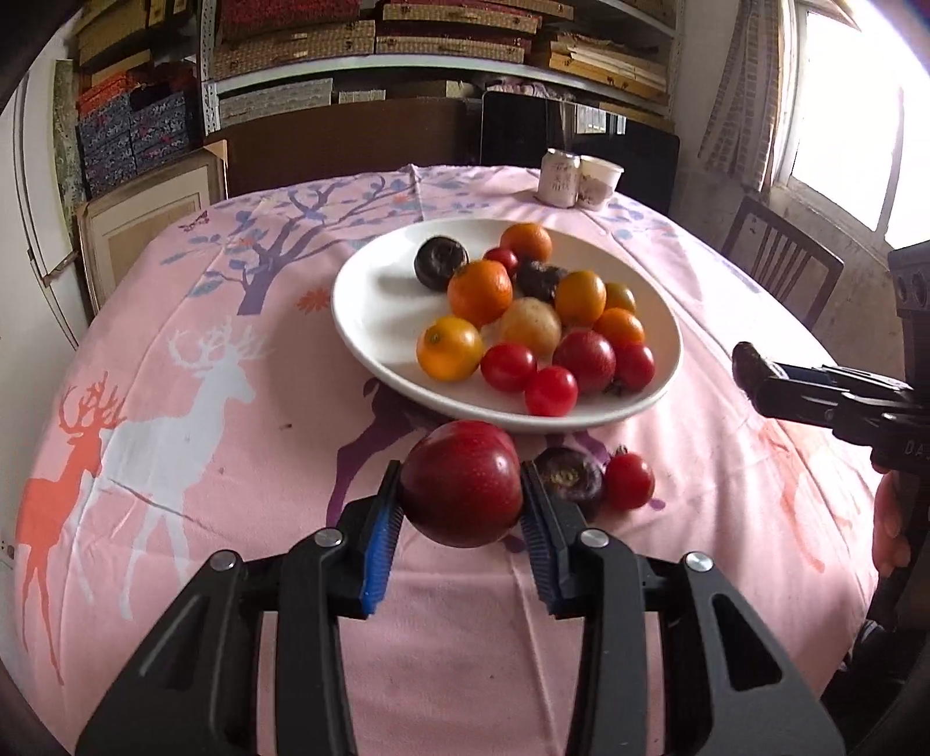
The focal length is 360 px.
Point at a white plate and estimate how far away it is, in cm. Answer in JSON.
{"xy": [372, 314], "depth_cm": 24.1}
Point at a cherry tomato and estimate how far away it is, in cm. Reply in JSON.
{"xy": [629, 481], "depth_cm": 15.6}
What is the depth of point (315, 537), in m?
0.074
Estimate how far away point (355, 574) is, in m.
0.068
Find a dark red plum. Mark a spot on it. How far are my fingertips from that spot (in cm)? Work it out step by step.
Where the fingertips would meet: pixel (459, 476), depth ≈ 13.1 cm
Dark red plum: pixel (462, 495), depth ≈ 9.3 cm
Ahead = object depth - fingertip depth = 9.3 - 13.1 = -3.8 cm
Right of the fingertips ≈ 0.1 cm
Down from the fingertips ≈ -0.5 cm
Distance = √(ahead² + right² + down²) = √((-3.8)² + 0.1² + (-0.5)²) = 3.8 cm
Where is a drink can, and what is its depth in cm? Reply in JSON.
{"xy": [558, 178], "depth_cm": 47.6}
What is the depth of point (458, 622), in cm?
12.7
